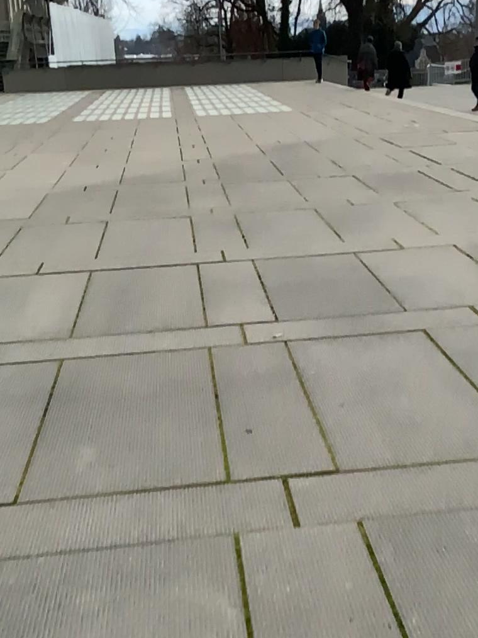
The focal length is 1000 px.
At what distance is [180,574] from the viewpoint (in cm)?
296

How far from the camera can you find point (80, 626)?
2717 millimetres

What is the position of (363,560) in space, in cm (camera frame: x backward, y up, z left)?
(-295, -72, -37)

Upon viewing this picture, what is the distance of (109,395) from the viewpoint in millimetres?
4520

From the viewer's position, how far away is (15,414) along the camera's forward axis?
4.38m

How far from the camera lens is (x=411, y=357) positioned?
189 inches

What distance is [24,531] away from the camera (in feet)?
10.9

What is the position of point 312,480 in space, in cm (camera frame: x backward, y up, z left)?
(-355, -58, -26)

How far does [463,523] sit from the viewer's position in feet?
10.3

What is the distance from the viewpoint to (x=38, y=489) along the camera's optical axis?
11.9 feet

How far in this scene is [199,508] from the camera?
3.39m

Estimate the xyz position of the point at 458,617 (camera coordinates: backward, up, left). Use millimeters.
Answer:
(-2615, -797, -586)
